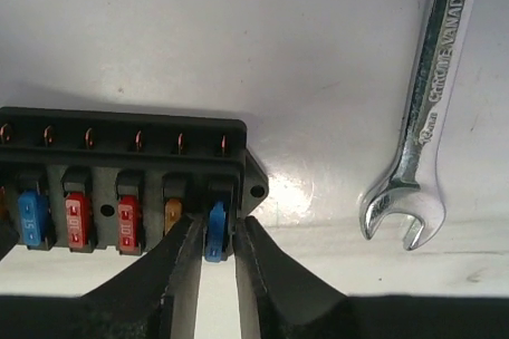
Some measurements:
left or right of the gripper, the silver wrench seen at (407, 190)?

right

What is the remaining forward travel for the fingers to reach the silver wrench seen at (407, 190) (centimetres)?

2.4

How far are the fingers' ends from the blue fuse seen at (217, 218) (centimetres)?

0.3

